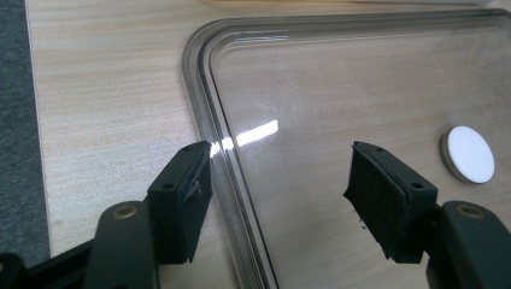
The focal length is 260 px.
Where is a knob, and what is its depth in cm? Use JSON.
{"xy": [470, 154], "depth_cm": 15.5}
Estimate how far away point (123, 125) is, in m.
0.103
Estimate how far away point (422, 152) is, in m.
0.151
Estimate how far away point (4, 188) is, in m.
0.579
